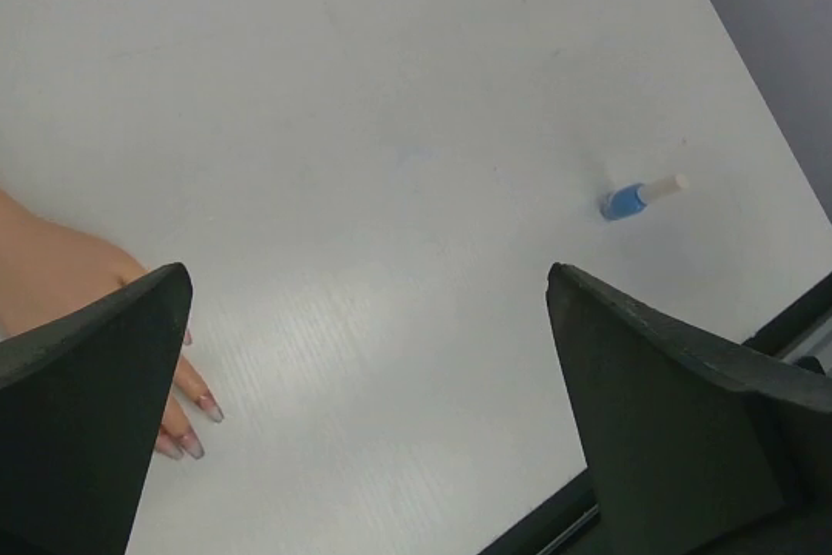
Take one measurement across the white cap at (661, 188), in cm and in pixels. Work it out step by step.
Actual size ~ 4.4 cm
Edges: (639, 197), (685, 179)
Size in the image = sqrt((685 - 639)**2 + (197 - 179)**2) = 49 px
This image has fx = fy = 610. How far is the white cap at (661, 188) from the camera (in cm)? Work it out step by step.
Depth = focal length * actual size / size in the image = 610 * 4.4 / 49 = 54.8 cm
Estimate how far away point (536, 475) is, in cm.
47.7
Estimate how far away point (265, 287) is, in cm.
43.7
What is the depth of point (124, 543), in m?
0.11
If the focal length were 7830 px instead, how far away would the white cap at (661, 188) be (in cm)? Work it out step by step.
Depth = focal length * actual size / size in the image = 7830 * 4.4 / 49 = 703.1 cm
